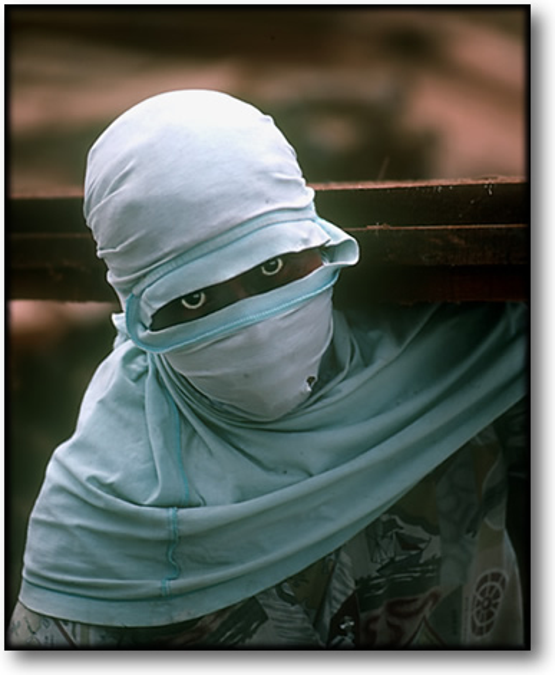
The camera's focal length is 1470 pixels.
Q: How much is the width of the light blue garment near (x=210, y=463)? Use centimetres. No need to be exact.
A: 47 centimetres
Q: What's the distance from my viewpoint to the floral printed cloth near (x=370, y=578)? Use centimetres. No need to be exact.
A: 146 centimetres
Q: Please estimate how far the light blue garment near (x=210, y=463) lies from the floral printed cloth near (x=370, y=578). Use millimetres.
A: 198 millimetres
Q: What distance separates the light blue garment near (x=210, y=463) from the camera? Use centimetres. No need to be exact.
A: 143 centimetres
